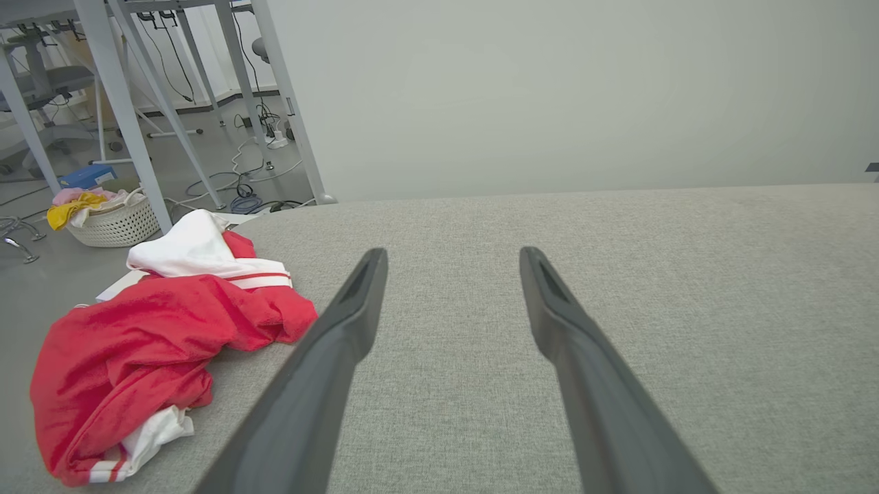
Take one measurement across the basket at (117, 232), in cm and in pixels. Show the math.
Actual size ≈ 12.3 cm
Edges: (106, 211), (124, 246)
Size in the image = sqrt((124 - 106)^2 + (246 - 211)^2) = 39 px
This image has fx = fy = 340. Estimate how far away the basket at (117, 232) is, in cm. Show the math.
Depth = focal length * actual size / size in the image = 340 * 12.3 / 39 = 107.2 cm
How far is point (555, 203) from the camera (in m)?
0.433
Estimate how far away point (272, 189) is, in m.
1.389
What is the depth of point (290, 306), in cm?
26.9
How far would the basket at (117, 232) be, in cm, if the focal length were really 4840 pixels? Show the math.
Depth = focal length * actual size / size in the image = 4840 * 12.3 / 39 = 1526.5 cm
